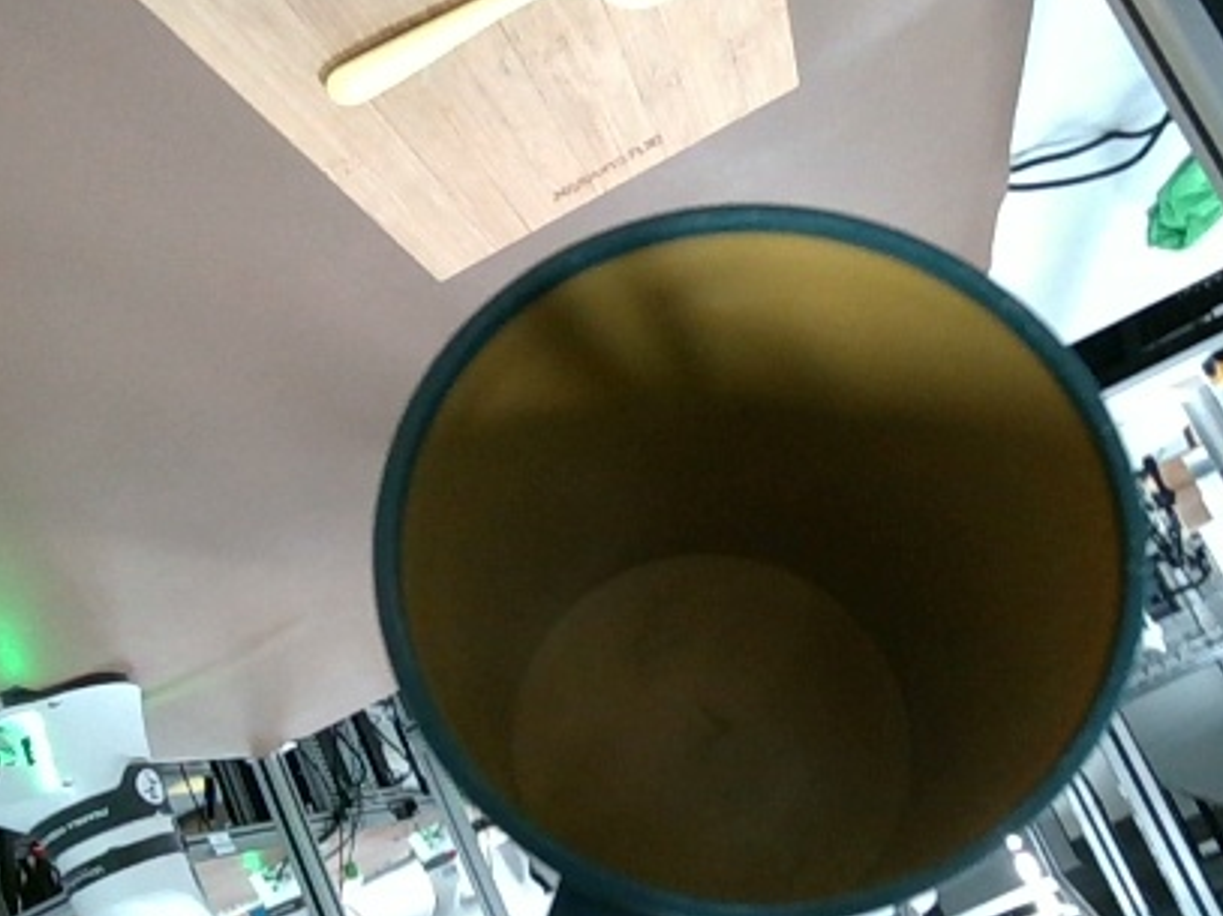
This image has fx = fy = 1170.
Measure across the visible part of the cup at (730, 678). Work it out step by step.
True size ≈ 7.5 cm
Edges: (444, 349), (915, 891)
Apparent size = √((915 - 444)² + (891 - 349)²) = 718 px
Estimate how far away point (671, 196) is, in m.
0.74
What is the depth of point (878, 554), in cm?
16.9
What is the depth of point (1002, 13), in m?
0.70
